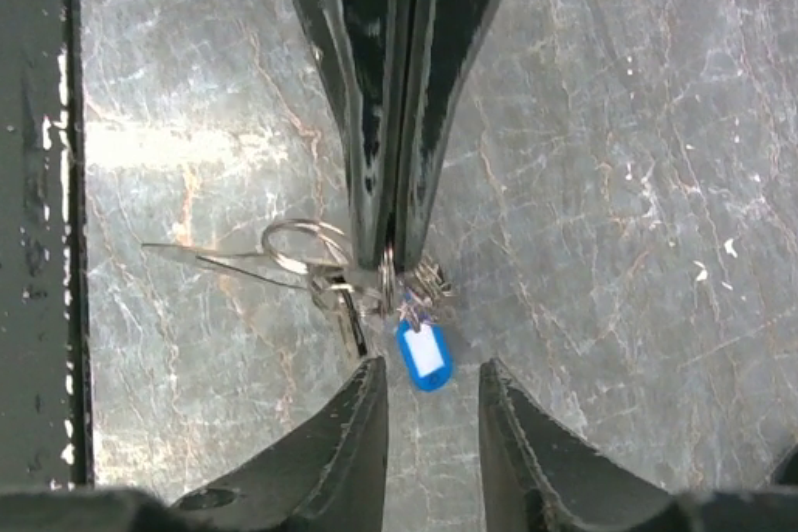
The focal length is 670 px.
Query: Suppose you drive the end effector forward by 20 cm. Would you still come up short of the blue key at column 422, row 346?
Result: no
